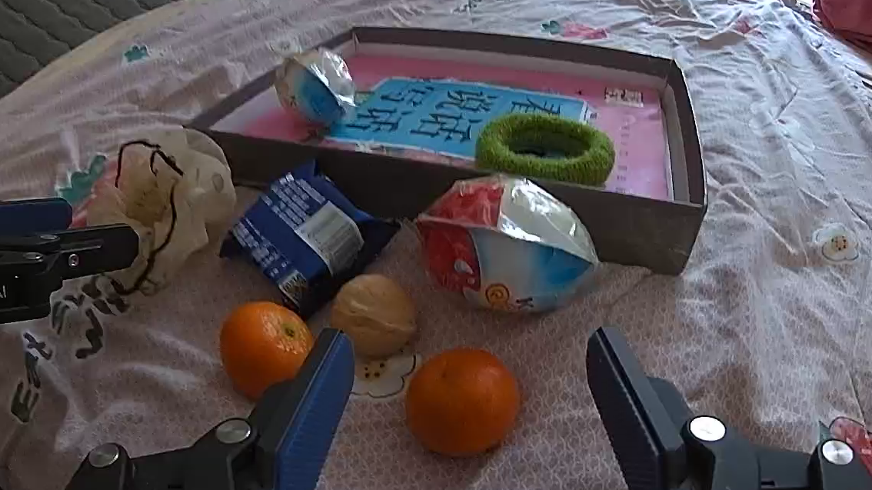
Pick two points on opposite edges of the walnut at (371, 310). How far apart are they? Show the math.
Actual size ≈ 3.3 cm
Endpoints: (345, 284), (405, 345)
Size in pixels = √((405 - 345)² + (345 - 284)²) = 86 px
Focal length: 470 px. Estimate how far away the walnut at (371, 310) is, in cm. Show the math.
Distance = focal length × actual size / size in pixels = 470 × 3.3 / 86 = 18.0 cm
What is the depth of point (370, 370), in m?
0.174
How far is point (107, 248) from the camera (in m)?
0.149
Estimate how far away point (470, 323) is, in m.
0.189
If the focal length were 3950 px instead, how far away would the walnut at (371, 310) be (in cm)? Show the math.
Distance = focal length × actual size / size in pixels = 3950 × 3.3 / 86 = 151.6 cm
